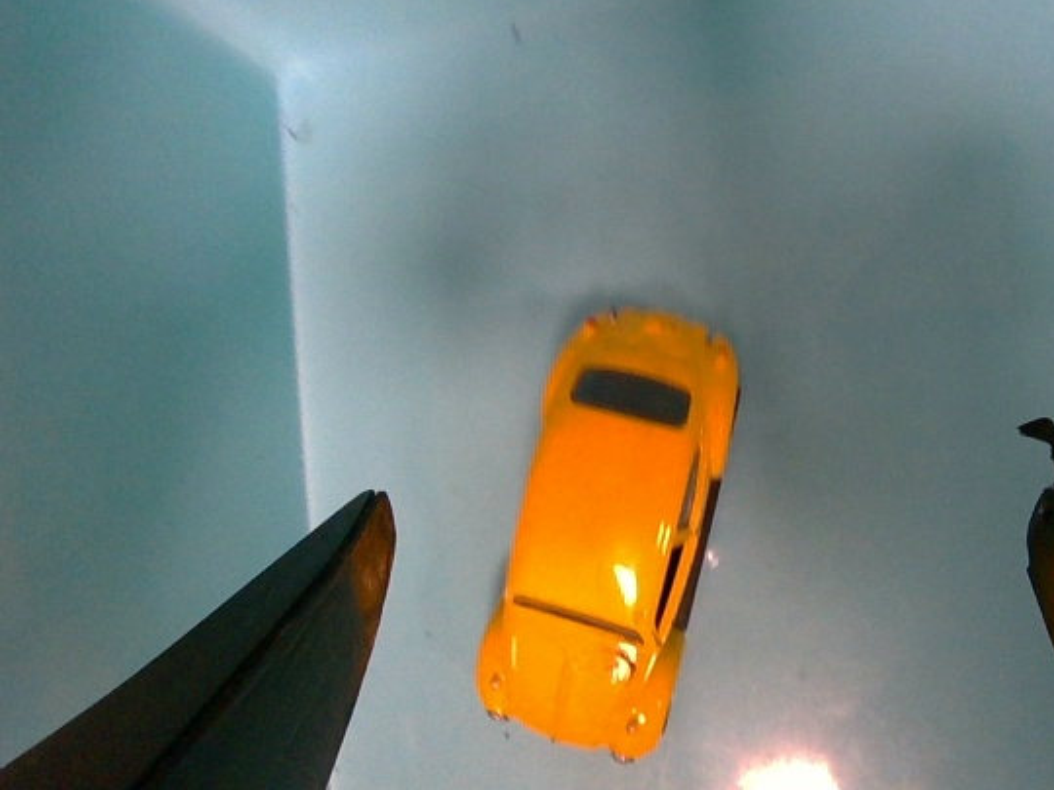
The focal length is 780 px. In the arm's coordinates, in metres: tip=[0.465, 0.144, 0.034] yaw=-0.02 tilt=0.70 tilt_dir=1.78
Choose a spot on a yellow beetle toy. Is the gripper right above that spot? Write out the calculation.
Yellow beetle toy: at (609, 537)
Spot straight below the gripper: (715, 482)
Gap right in the image: about -0.021 m
Gap up in the image: about -0.011 m
Image right, in the arm's axes = (cos(yaw), sin(yaw)) = (cos(-0.02), sin(-0.02)) = (1.000, -0.020)
Image up, in the arm's axes = (-sin(yaw), cos(yaw)) = (0.020, 1.000)
Move = gap right * image right + gap up * image up = -0.021 * (1.000, -0.020) + (-0.011) * (0.020, 1.000) = (-0.021, -0.011) m
Goal = tip + move = (0.465, 0.144) + (-0.021, -0.011) = (0.444, 0.133) m
Length of the move = sqrt((-0.021)^2 + (-0.011)^2) = 0.024 m
Lined up (within 0.02 m)? 0.024 >= 0.02, so no
